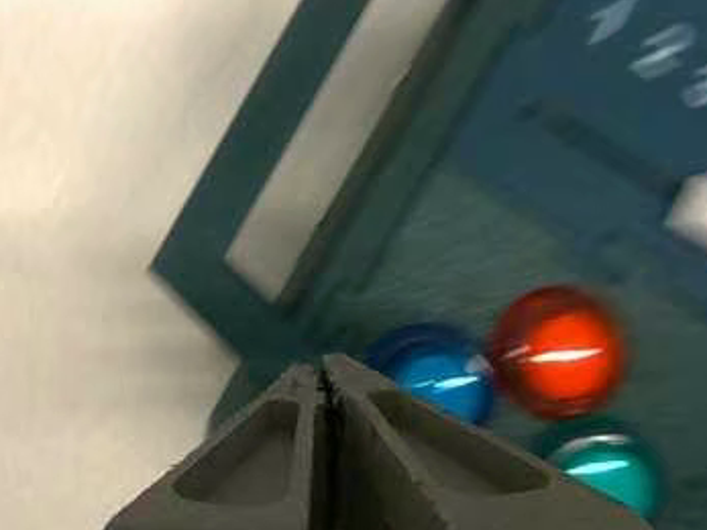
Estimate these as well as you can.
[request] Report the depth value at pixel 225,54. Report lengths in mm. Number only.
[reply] 291
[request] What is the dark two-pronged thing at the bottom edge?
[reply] It appears to be the gripper's fingers.
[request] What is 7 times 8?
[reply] 7 times 8 is 56.
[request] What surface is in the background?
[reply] It is a plain, pale off-white surface.
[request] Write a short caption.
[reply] A gripper hovers over a dark teal object with shiny red, blue and green round pieces.
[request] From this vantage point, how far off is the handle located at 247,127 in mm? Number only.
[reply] 214
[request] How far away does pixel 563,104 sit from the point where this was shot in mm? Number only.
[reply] 224
